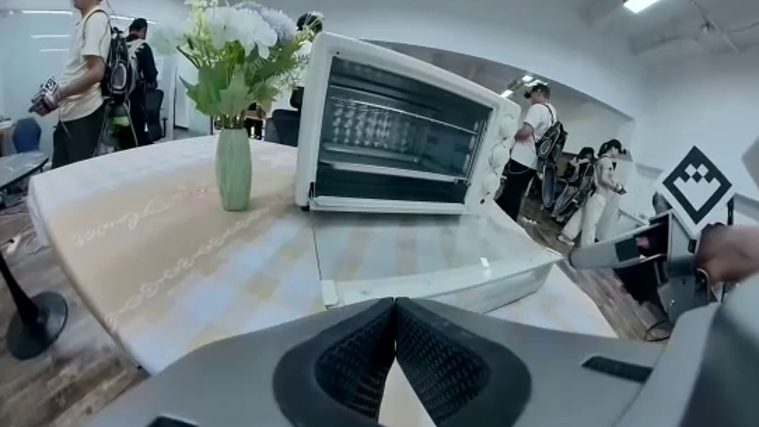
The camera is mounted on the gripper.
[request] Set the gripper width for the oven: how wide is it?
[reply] About 10.5 inches, judging by the image.
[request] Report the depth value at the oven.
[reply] 13.7 inches.
